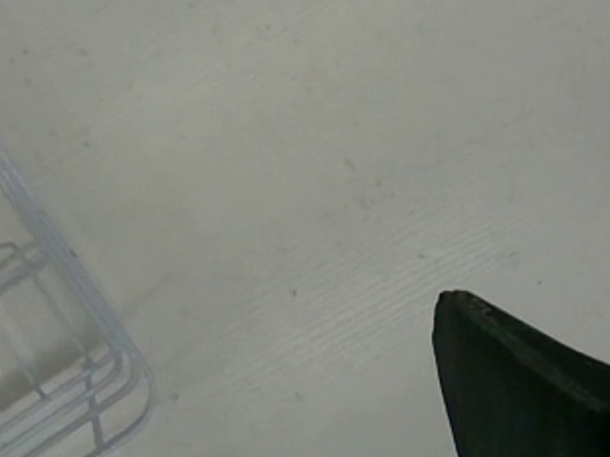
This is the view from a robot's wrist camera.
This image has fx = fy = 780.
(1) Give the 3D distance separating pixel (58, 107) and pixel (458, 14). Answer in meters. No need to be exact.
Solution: 0.23 m
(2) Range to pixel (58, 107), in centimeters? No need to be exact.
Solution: 40 cm
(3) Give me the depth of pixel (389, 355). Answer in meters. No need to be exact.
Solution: 0.44 m
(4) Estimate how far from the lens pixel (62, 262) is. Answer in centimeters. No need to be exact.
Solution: 40 cm
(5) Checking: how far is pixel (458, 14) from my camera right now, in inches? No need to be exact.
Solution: 18 in
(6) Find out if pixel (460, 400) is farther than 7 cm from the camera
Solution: yes
